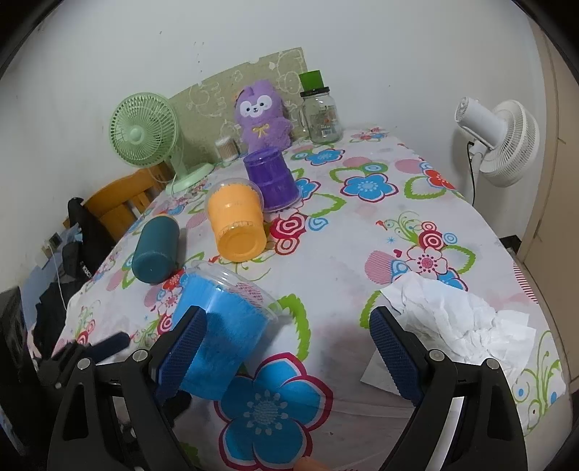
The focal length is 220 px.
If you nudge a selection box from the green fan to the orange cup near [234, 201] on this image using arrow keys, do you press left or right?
right

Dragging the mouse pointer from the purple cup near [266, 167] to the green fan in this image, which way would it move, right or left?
left

